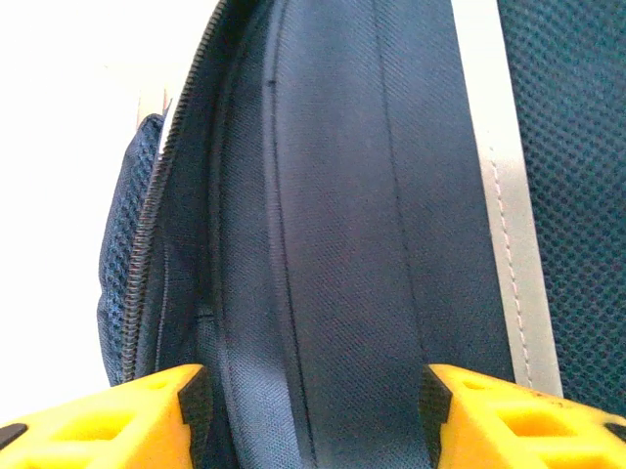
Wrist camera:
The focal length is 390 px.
Compare the spot at pixel 80,25 with the spot at pixel 402,313: which one is closer to the camera?
Options: the spot at pixel 402,313 | the spot at pixel 80,25
Answer:
the spot at pixel 402,313
How far away does the spot at pixel 188,441 sit from the point where this was shot?
Options: 0.080m | 0.057m
Answer:
0.080m
From where the camera is, is the spot at pixel 121,63 the more distant one compared to the spot at pixel 514,358?
Options: Yes | No
Answer:
Yes
